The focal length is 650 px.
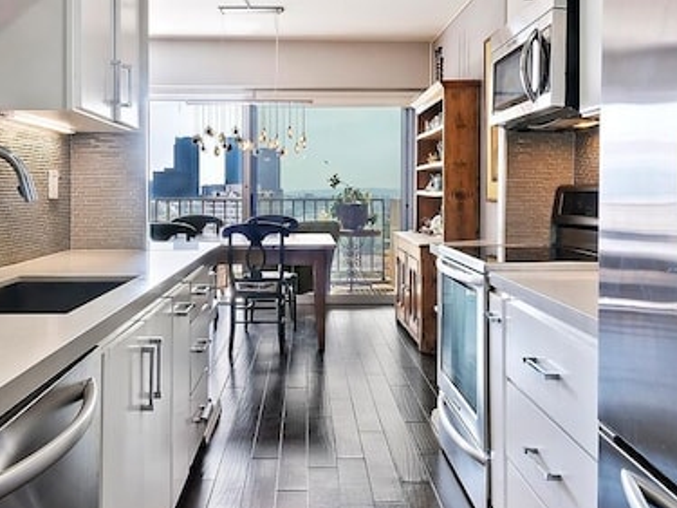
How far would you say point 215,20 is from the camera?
5.18 meters

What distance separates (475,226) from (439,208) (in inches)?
41.6

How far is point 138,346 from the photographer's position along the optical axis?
166 cm

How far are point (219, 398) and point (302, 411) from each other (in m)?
0.48

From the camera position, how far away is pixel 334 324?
560 cm

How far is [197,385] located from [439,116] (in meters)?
3.17

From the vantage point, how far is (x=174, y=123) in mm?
6497

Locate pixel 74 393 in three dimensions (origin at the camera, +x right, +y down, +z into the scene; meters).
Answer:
(-0.47, 0.25, 1.18)

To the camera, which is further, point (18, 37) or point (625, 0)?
point (18, 37)

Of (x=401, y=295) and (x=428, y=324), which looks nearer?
(x=428, y=324)

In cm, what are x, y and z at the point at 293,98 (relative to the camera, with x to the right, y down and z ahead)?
(-43, -147, 602)

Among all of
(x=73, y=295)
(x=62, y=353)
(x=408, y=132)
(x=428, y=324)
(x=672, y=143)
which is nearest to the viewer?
(x=672, y=143)

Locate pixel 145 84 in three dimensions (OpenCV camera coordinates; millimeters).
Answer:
(-894, -786, 2910)

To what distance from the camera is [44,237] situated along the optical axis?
8.55 feet

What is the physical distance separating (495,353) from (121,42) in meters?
1.86

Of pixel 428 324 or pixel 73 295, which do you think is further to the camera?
pixel 428 324

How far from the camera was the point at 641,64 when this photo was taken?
103cm

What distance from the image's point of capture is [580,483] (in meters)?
1.56

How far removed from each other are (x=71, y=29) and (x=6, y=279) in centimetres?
82

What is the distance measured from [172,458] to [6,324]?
0.98 metres

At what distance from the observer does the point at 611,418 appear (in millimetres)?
1169

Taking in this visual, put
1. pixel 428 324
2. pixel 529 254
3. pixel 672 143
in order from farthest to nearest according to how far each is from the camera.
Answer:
pixel 428 324 → pixel 529 254 → pixel 672 143

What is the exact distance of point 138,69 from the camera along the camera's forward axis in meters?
2.83
